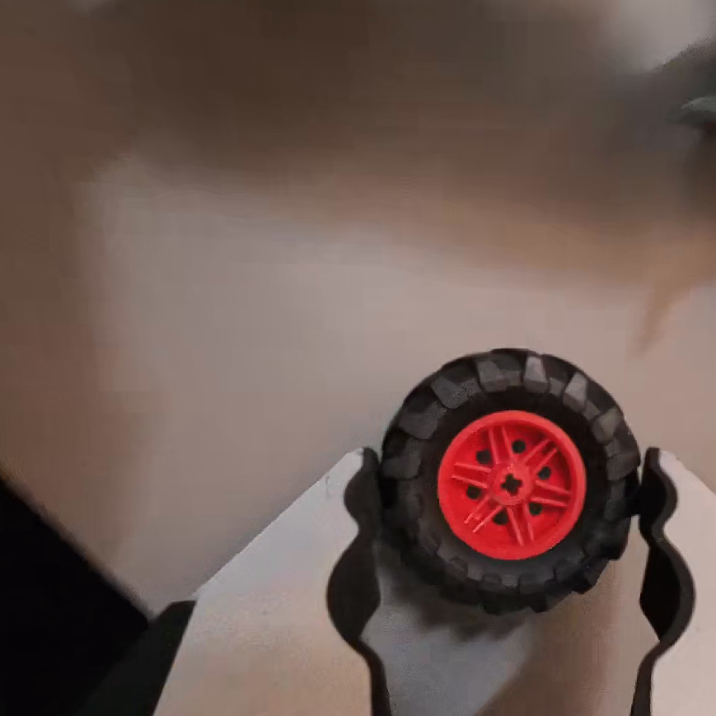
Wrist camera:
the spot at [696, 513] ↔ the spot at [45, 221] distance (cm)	15.4
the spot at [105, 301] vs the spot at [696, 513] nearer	spot at [696, 513]
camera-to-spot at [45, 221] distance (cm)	17.9
